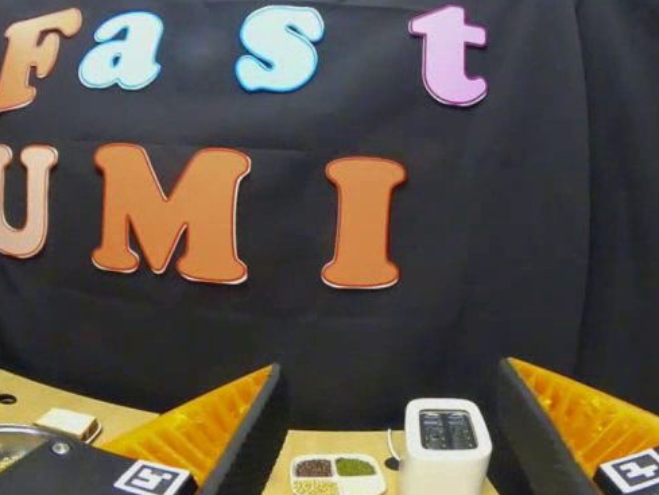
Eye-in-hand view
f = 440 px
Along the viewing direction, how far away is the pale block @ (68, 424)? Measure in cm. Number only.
64
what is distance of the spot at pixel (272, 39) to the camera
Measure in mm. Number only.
803
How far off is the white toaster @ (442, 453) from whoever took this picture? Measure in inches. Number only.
20
